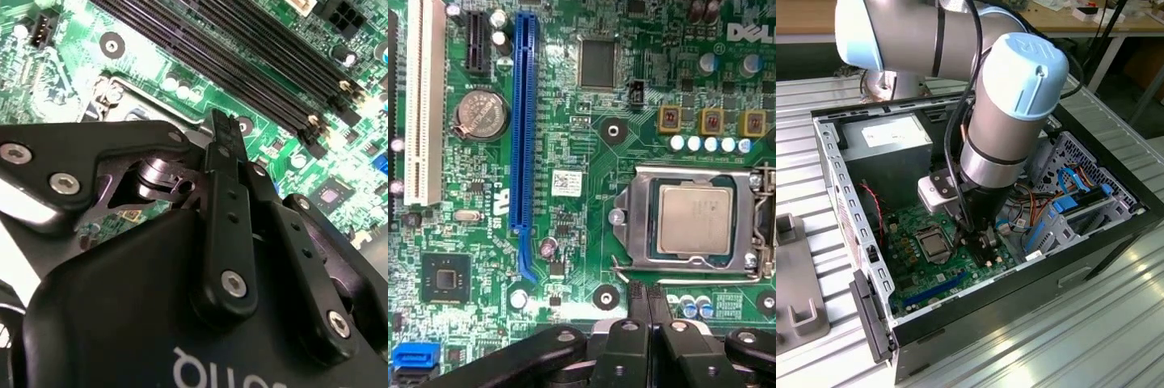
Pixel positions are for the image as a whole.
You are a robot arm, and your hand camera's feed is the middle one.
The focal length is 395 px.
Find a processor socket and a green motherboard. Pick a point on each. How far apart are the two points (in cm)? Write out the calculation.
Processor socket: pixel (694, 218), depth ≈ 17.3 cm
Green motherboard: pixel (609, 119), depth ≈ 17.4 cm
Offset across the image ≈ 5.7 cm
Depth offset = 17.4 − 17.3 = 0.1 cm
Distance = √(offset across the image² + depth offset²) = √(5.7² + 0.1²) = 5.7 cm
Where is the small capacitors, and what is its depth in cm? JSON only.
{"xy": [708, 144], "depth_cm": 16.9}
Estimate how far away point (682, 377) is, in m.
0.09
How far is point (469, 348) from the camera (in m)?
0.18
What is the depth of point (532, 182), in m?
0.17
